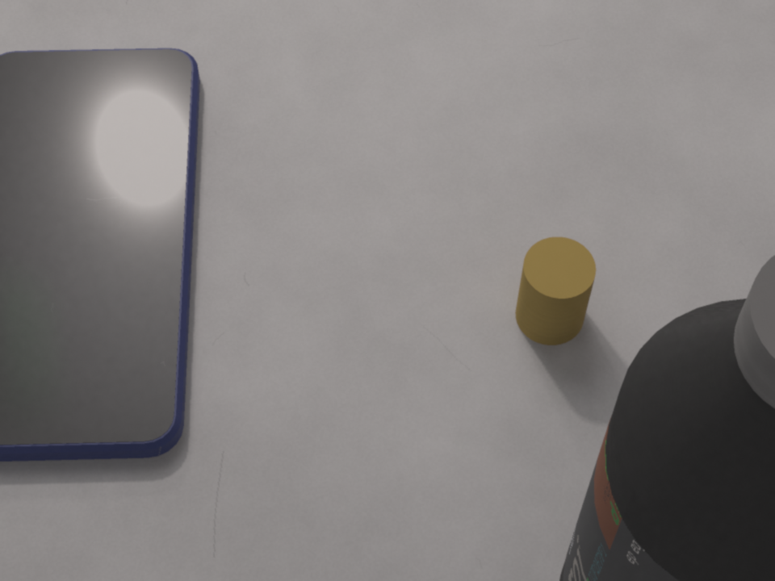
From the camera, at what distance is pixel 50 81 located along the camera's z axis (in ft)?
1.50

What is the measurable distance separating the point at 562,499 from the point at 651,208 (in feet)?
0.34

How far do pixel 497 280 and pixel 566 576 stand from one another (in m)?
0.10

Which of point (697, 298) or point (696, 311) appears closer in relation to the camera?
point (696, 311)

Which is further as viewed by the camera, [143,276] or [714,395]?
[143,276]

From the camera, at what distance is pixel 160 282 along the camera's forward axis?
42.1 centimetres

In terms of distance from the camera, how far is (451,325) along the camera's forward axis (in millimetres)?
423

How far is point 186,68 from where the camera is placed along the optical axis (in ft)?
1.51

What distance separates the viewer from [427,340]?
0.42m

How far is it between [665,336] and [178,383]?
0.533 feet

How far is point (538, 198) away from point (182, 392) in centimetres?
12.7

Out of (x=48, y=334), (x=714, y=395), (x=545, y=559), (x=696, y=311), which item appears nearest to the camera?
(x=714, y=395)

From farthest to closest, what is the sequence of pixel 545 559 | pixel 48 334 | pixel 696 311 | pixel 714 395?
pixel 48 334 > pixel 545 559 > pixel 696 311 > pixel 714 395

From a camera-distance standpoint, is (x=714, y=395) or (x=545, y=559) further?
(x=545, y=559)

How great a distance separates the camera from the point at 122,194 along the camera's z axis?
1.432 ft

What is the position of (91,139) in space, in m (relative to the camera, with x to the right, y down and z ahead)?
(-0.092, -0.047, 0.447)

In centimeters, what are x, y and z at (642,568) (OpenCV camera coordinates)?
(5.2, 5.7, 29.6)

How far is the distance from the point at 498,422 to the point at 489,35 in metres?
0.14

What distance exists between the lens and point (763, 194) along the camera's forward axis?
0.45 metres

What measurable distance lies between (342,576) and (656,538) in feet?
0.41

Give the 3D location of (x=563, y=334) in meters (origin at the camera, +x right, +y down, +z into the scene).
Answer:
(0.051, 0.013, 0.415)

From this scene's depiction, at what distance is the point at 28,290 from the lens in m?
0.42

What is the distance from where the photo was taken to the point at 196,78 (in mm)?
461
